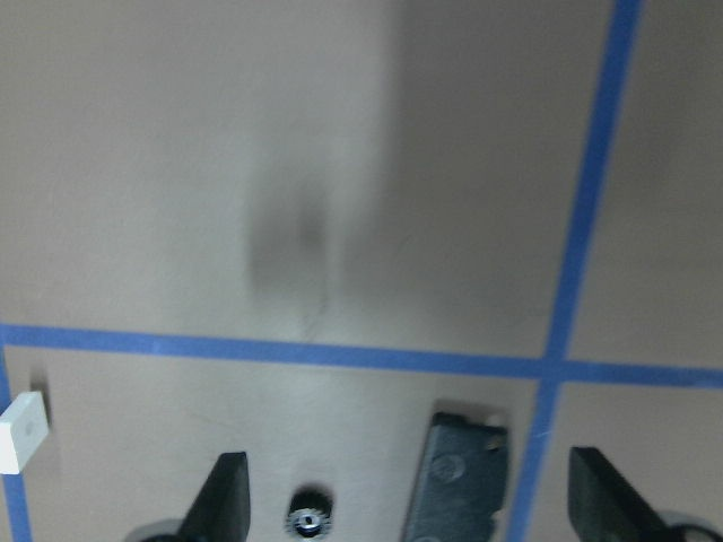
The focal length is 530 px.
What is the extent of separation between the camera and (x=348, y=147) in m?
0.21

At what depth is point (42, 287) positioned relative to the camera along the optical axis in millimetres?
225

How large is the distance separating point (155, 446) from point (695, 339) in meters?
0.25

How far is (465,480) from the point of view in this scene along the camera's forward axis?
9.62 inches

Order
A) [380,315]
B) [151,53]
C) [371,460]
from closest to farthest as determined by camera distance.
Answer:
1. [151,53]
2. [380,315]
3. [371,460]

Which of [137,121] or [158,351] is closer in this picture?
[137,121]

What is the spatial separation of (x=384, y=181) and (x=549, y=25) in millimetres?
82

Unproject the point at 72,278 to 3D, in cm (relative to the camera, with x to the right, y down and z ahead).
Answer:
(-12.7, 0.4, 22.4)

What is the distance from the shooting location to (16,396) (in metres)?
0.24

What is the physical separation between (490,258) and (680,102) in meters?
0.09

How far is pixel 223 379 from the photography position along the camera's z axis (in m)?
0.24

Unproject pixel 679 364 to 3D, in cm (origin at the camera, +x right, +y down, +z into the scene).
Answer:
(14.0, 4.3, 23.8)

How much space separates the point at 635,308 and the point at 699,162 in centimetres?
6.5

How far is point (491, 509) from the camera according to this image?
25.0 cm

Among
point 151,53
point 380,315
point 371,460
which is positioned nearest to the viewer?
point 151,53

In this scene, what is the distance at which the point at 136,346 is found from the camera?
234mm

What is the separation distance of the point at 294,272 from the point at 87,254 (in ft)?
0.28

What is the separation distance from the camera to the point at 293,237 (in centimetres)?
21.9

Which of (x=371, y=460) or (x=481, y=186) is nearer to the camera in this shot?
(x=481, y=186)

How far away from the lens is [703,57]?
19.5 cm

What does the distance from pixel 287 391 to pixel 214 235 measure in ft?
0.26

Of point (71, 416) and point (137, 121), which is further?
point (71, 416)

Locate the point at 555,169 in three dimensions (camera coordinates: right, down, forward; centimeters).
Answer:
(7.3, -4.0, 21.0)
